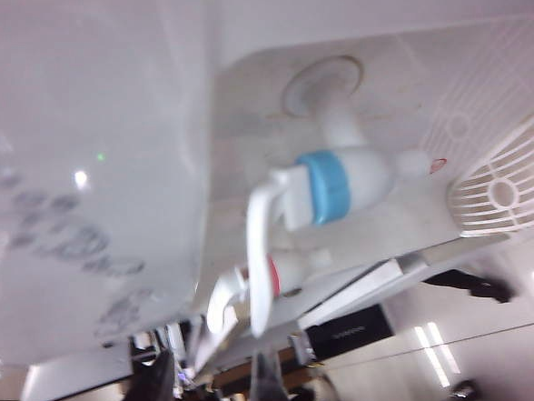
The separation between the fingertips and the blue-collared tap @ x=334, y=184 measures 64 mm.
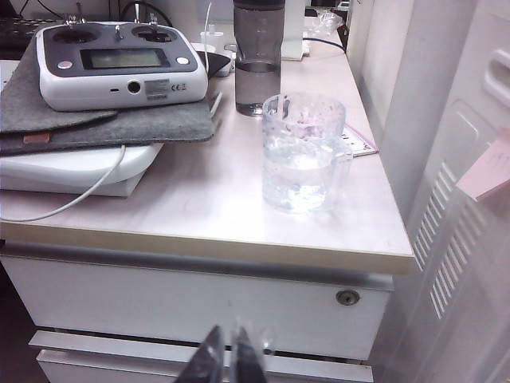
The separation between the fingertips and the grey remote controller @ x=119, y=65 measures 364 mm.
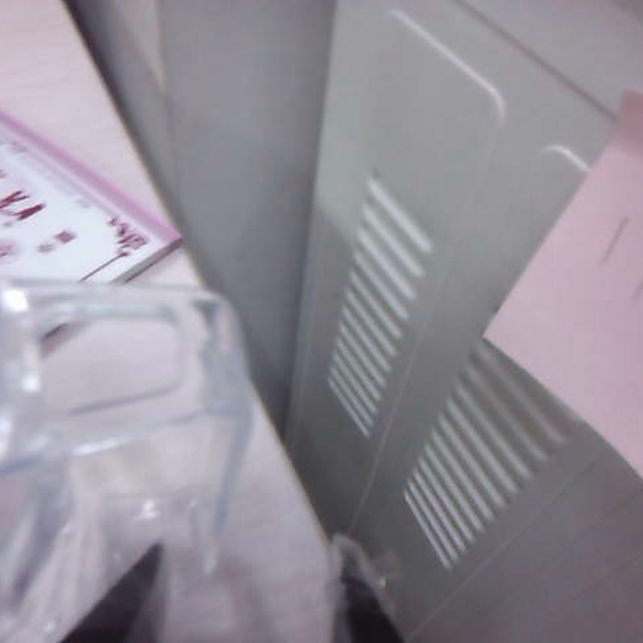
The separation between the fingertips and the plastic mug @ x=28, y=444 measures 86 mm.
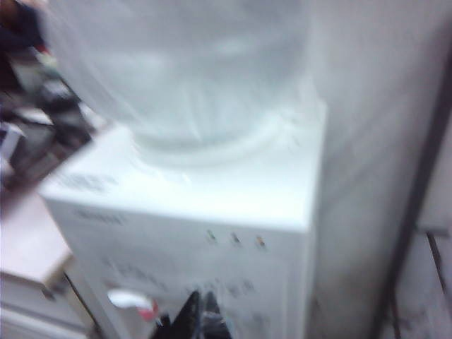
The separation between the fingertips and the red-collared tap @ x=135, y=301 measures 362 mm.
